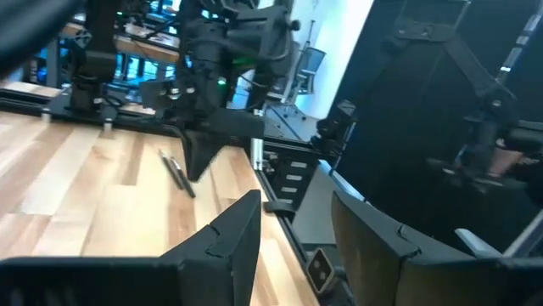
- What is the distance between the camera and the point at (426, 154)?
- ~188 centimeters
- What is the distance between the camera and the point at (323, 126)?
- ~80 centimeters
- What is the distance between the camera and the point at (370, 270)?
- ~7 centimeters
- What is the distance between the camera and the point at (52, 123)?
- ~54 centimeters
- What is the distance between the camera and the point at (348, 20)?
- ~338 centimeters
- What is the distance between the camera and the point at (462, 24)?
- ~173 centimeters
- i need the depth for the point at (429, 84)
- ~190 centimeters
